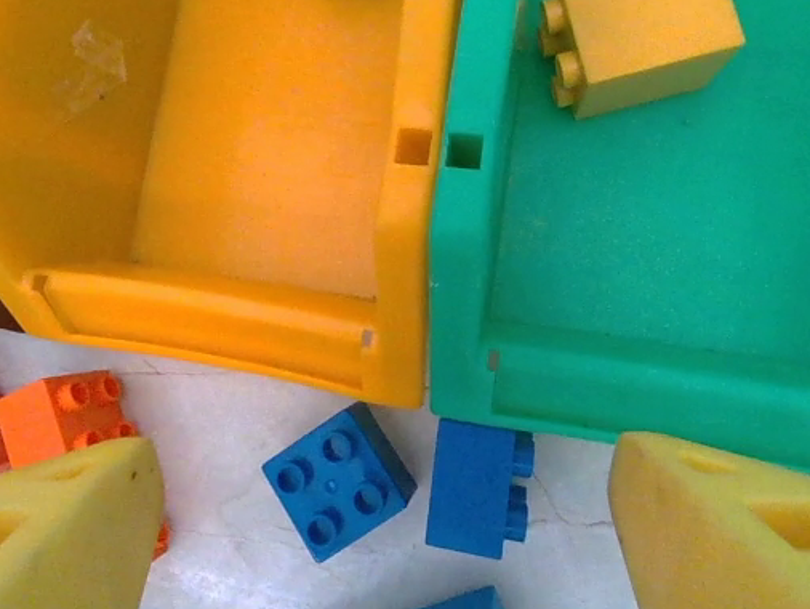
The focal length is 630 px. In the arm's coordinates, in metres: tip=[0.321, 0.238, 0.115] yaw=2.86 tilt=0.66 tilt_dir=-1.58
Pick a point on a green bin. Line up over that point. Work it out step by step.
Green bin: at (589, 375)
Where the gripper would land: (435, 417)
Offset right in the image ~ 0.036 m
Offset up in the image ~ 0.010 m
Image right, in the arm's axes = (cos(yaw), sin(yaw)) = (cos(2.86), sin(2.86)) = (-0.961, 0.278)
Image up, in the arm's axes = (-sin(yaw), cos(yaw)) = (-0.278, -0.961)
Move = offset right * image right + offset up * image up = 0.036 * (-0.961, 0.278) + 0.010 * (-0.278, -0.961) = (-0.037, 0.000) m
Goal = tip + move = (0.321, 0.238) + (-0.037, 0.000) = (0.284, 0.238) m
Length of the move = sqrt((-0.037)**2 + 0.000**2) = 0.037 m
Lined up already (within 0.02 m)? 0.037 >= 0.02, so no
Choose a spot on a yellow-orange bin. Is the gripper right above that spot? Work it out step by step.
Yellow-orange bin: at (239, 310)
Where the gripper would land: (435, 417)
Offset right in the image ~ -0.047 m
Offset up in the image ~ 0.027 m
Image right, in the arm's axes = (cos(yaw), sin(yaw)) = (cos(2.86), sin(2.86)) = (-0.961, 0.278)
Image up, in the arm's axes = (-sin(yaw), cos(yaw)) = (-0.278, -0.961)
Move = offset right * image right + offset up * image up = -0.047 * (-0.961, 0.278) + 0.027 * (-0.278, -0.961) = (0.038, -0.039) m
Goal = tip + move = (0.321, 0.238) + (0.038, -0.039) = (0.359, 0.199) m
Length of the move = sqrt(0.038**2 + (-0.039)**2) = 0.054 m
Lined up (within 0.02 m)? 0.054 >= 0.02, so no
